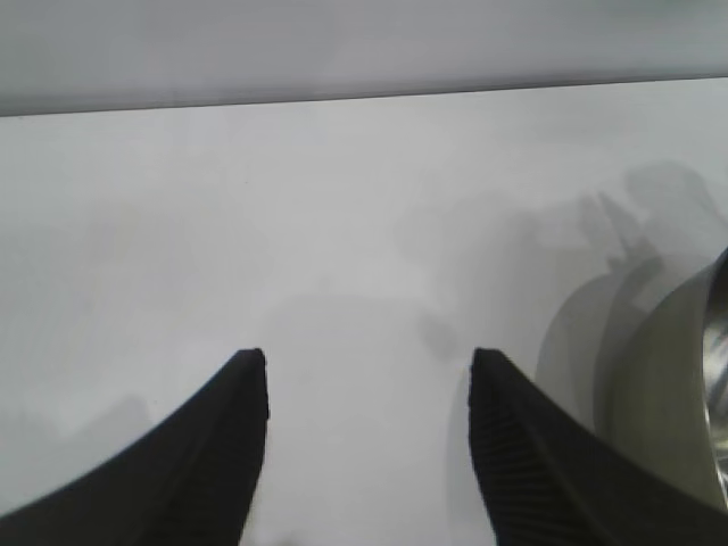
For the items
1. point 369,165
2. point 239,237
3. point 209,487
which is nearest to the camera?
point 209,487

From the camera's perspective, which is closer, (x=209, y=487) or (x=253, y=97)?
(x=209, y=487)

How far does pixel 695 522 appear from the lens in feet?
0.215

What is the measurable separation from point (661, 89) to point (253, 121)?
0.357 m

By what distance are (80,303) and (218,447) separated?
0.176 metres

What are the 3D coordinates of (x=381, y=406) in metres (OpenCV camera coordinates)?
(0.005, 0.069, 0.274)

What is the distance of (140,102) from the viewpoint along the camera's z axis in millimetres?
293

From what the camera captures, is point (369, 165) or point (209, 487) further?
point (369, 165)

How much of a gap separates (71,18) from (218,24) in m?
0.059

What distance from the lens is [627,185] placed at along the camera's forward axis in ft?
1.361

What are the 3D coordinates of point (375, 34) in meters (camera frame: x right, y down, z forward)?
(0.002, -0.117, 0.308)

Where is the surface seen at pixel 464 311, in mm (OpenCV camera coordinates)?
(50, 29, 318)

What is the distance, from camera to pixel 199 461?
0.080 meters

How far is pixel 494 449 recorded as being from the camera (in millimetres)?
106

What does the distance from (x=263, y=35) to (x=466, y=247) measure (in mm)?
157

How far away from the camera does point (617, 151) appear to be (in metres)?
0.430

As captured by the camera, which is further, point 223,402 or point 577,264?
point 577,264

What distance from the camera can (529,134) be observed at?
0.405 m

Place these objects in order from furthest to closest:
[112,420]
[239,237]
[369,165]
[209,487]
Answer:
[369,165] > [239,237] > [112,420] > [209,487]

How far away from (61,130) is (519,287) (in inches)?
9.75

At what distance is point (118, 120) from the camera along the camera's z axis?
27.8cm

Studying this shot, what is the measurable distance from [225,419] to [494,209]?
0.291m

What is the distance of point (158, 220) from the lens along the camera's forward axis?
26.6 centimetres
